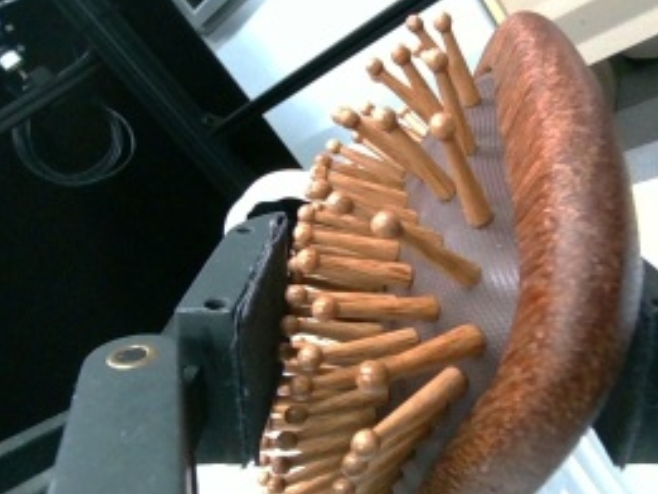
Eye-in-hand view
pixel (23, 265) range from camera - 49.9in.
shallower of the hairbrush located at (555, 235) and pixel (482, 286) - The hairbrush located at (555, 235).
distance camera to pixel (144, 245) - 56.7in.
